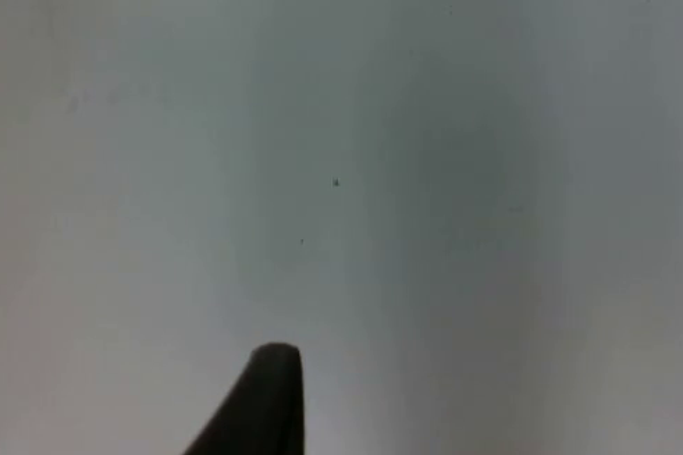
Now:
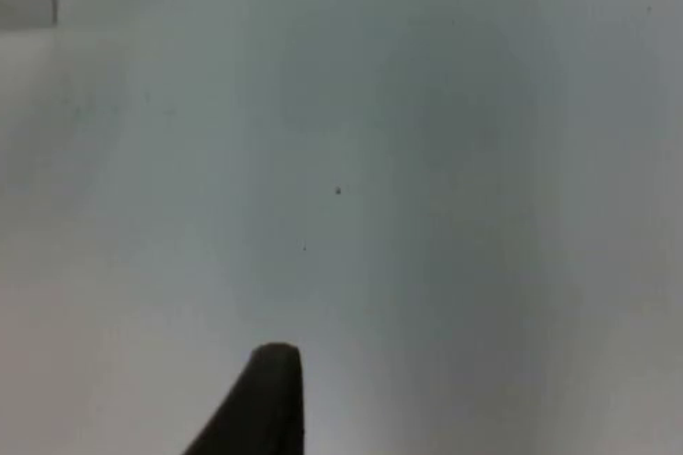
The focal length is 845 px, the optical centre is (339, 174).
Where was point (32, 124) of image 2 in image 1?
[28, 115]
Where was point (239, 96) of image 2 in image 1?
[237, 88]
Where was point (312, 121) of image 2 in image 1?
[309, 113]
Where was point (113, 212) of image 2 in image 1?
[110, 203]
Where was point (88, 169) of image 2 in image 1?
[84, 160]
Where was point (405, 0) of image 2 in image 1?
out of view
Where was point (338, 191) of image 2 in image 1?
[336, 183]
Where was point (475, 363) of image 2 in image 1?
[472, 355]
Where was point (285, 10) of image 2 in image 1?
[283, 1]
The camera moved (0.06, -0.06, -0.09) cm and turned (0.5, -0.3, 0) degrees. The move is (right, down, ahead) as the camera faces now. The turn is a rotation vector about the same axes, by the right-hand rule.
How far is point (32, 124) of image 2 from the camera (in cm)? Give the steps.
In image 1: (28, 115)
Lens distortion: small
With the camera's turn undone = (28, 115) rotated by (-0.5, 0.3, 0) degrees = (33, 123)
Shift in x = 33 − 32 = 1 px, too small to triangulate
Depth ≈ 34.9 cm
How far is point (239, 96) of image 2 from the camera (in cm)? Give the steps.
In image 1: (237, 88)
Lens distortion: small
With the camera's turn undone = (237, 88) rotated by (-0.5, 0.3, 0) degrees = (242, 95)
Shift in x = 242 − 239 = 3 px, too small to triangulate
Depth ≈ 34.7 cm
